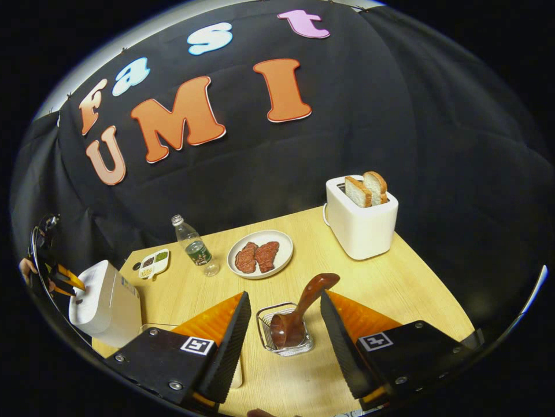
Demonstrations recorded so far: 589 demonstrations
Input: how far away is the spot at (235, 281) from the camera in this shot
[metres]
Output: 0.466 m
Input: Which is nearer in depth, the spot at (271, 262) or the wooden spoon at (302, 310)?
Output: The wooden spoon at (302, 310)
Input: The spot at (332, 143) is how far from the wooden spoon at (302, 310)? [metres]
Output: 0.661 m
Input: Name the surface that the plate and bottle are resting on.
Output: A light wooden table
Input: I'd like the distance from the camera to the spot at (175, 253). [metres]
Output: 0.671 m
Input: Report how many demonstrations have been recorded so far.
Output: So far, 589 demonstrations have been recorded.
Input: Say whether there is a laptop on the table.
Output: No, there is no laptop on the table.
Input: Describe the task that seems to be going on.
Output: The gripper seems to be picking up or putting down a brown ladle-like utensil at a small wire basket.
